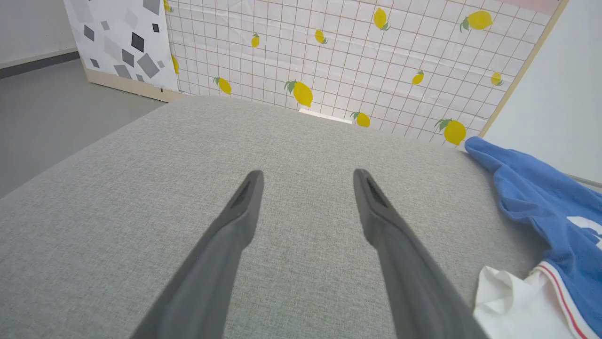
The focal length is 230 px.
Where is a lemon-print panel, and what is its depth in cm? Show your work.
Pixel: (329, 47)
Opposite edges: (178, 73), (523, 73)
Size in pixels = 523 − 178 = 345 px
Actual size ≈ 124.8 cm
Depth = focal length × actual size ÷ size in pixels = 230 × 124.8 ÷ 345 = 83.2 cm
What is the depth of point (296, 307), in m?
0.15
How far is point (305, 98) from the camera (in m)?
0.90
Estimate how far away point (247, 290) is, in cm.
15.7
